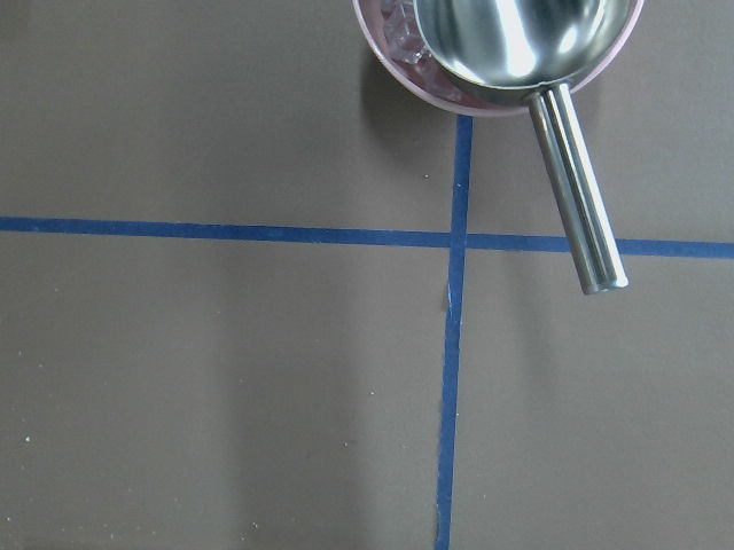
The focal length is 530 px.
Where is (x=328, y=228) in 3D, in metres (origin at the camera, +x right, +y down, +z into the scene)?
(-0.026, -0.030, 0.349)

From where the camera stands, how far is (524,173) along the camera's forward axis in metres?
0.338

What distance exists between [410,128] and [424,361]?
15.2 cm

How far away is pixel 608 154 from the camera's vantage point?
1.094 ft

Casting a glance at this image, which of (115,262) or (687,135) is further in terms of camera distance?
(115,262)

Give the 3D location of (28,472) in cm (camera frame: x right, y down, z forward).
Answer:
(-24.3, 14.2, 37.6)

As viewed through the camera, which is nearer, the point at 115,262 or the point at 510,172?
the point at 510,172

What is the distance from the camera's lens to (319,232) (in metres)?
0.350

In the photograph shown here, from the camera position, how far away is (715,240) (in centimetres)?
33.2

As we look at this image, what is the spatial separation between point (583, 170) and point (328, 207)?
0.167 meters

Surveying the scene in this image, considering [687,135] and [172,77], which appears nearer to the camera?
[687,135]

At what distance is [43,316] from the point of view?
368mm

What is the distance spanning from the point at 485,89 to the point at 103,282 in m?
0.279

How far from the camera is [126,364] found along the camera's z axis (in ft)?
1.200

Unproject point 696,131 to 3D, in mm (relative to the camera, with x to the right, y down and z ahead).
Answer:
(204, -88, 328)

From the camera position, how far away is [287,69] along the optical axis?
0.345 m

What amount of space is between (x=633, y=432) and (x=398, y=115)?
0.255 metres

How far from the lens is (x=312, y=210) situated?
0.349m

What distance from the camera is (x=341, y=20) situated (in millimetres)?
341

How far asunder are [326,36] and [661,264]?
258 mm

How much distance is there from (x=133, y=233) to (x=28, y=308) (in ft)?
0.309
